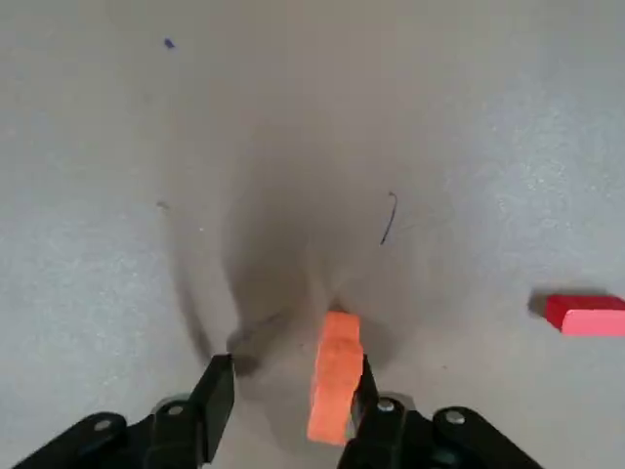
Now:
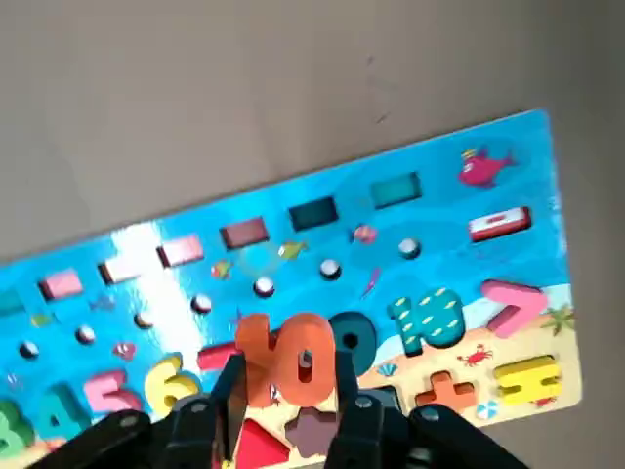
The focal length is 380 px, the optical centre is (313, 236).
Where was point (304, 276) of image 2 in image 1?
out of view
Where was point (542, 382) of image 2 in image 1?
out of view
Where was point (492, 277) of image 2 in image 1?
out of view
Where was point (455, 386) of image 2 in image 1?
out of view
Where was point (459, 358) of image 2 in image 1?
out of view
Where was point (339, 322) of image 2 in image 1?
out of view
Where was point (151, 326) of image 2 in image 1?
out of view
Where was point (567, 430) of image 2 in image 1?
out of view
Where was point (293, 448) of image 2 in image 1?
out of view
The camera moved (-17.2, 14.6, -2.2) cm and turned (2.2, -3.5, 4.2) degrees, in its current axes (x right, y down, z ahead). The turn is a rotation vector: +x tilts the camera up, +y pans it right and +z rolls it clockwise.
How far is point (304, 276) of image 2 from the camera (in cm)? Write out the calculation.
Same point in image 1: out of view, so can't triangulate
Estimated depth ≈ 21.1 cm
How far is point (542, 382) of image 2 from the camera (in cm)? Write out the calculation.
Same point in image 1: out of view, so can't triangulate
Estimated depth ≈ 22.4 cm
